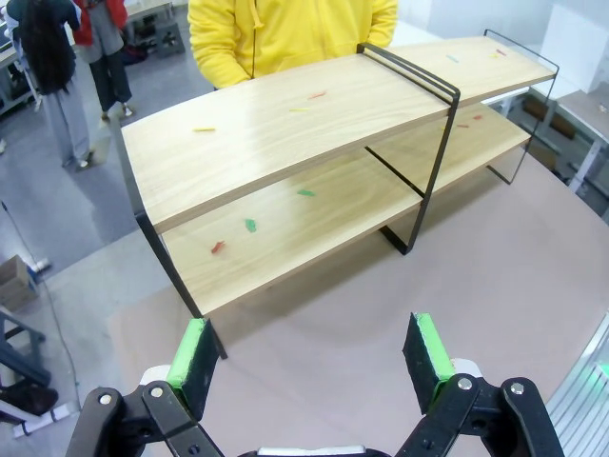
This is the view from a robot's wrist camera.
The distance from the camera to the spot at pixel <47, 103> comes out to 1.79 m.
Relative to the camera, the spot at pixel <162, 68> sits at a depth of 3.26 m.
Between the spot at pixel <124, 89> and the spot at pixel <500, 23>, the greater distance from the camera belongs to the spot at pixel <124, 89>.
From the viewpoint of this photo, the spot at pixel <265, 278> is 0.47 m away.
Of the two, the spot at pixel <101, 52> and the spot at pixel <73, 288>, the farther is the spot at pixel <101, 52>.
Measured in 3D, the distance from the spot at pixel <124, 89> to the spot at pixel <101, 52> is 0.42 m.
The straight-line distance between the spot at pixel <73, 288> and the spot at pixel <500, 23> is 3.18 m.
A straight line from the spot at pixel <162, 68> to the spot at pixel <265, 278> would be 3.68 m long.
